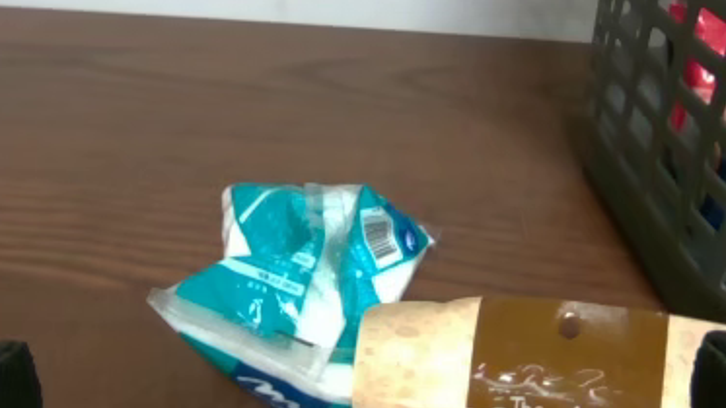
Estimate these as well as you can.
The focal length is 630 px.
- How far is it from the spot at pixel column 115, row 206 over to the spot at pixel column 285, row 208 in inches? Round it.
- 5 inches
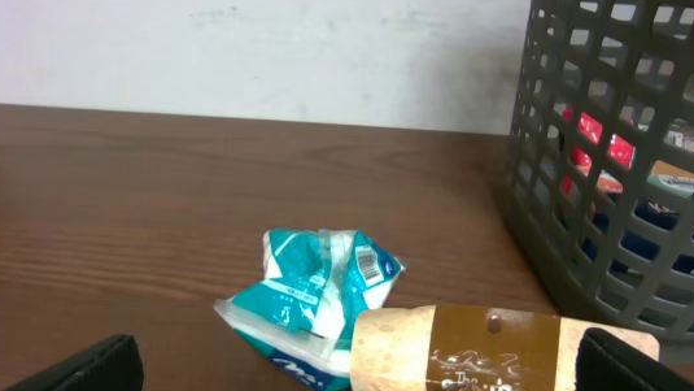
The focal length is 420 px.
- How far is it from the spot at pixel column 0, row 356 over to the spot at pixel column 103, row 43 in inches? Round it.
- 18 inches
